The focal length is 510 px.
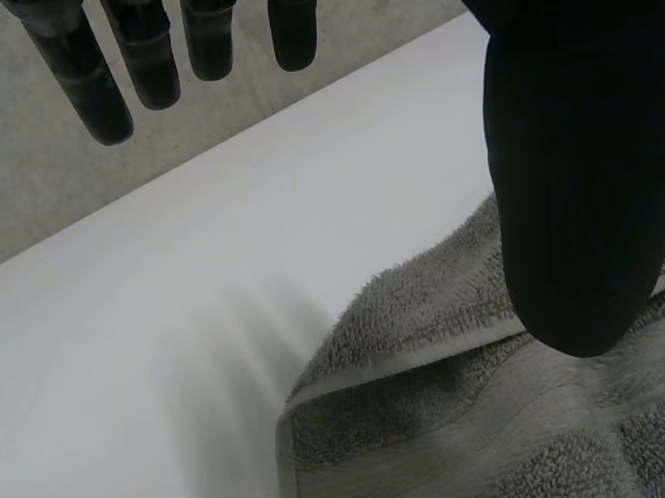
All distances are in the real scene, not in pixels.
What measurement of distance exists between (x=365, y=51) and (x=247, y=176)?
0.287m

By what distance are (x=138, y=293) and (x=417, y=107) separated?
350 millimetres

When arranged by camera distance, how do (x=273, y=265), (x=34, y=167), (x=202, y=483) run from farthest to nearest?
(x=34, y=167)
(x=273, y=265)
(x=202, y=483)

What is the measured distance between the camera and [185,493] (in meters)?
0.295

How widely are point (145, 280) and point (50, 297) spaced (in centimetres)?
11.4

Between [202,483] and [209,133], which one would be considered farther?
[209,133]

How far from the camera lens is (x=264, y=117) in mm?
685

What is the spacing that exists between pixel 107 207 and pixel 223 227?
0.212 meters

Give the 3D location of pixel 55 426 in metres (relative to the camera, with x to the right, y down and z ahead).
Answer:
(-0.203, 0.130, 0.362)

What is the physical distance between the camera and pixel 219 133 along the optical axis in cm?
66.4

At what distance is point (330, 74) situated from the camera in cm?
70.7

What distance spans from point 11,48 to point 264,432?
1.626 ft

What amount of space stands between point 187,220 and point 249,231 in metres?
0.091

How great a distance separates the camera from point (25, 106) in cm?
55.3

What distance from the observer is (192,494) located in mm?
293

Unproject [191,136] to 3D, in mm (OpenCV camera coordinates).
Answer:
(-182, -145, 649)

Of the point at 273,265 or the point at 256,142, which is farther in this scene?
the point at 256,142

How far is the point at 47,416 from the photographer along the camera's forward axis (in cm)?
37.1

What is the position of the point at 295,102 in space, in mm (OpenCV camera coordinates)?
(-51, -200, 697)

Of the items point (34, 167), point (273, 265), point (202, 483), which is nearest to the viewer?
point (202, 483)

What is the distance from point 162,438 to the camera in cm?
32.9

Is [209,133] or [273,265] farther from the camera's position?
[209,133]

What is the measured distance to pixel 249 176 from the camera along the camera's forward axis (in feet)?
1.848
